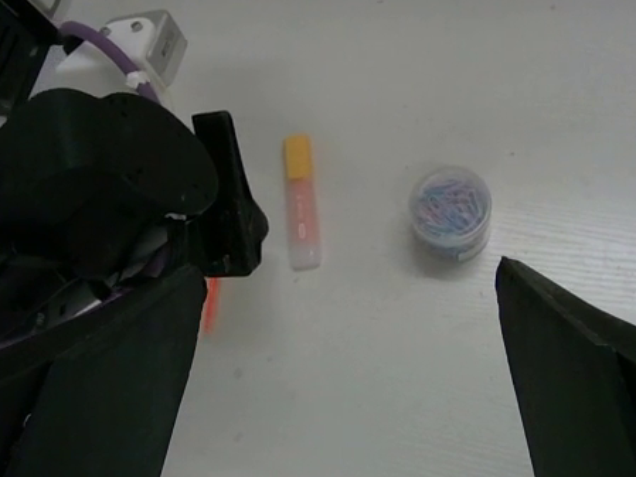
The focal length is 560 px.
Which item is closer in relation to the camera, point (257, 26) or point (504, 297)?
point (504, 297)

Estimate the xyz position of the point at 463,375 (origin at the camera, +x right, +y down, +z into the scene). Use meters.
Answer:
(0.105, 0.099, 0.401)

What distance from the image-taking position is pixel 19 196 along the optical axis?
195 mm

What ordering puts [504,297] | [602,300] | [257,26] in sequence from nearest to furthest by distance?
1. [504,297]
2. [602,300]
3. [257,26]

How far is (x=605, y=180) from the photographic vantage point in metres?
0.417

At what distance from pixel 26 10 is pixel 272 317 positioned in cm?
40.0

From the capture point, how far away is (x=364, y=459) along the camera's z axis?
0.401 meters

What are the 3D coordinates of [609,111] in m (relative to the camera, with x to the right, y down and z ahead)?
(0.239, -0.104, 0.433)

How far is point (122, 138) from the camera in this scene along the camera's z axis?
0.205 metres

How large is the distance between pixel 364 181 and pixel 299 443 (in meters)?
0.209

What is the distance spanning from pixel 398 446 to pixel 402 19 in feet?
1.221

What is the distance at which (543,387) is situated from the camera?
109 mm

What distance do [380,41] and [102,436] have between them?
474mm

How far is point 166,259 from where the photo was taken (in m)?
0.248

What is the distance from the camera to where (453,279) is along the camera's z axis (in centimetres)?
42.4

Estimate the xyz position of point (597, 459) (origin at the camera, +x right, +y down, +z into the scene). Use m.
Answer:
(0.042, 0.034, 0.083)

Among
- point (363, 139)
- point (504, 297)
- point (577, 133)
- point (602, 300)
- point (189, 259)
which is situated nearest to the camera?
point (504, 297)

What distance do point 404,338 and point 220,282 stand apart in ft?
0.521

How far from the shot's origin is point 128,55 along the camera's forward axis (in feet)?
0.956

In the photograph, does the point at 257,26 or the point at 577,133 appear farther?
the point at 257,26

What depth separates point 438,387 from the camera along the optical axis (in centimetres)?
40.3

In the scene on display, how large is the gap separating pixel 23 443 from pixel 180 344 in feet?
0.192

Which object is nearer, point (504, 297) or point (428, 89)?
point (504, 297)
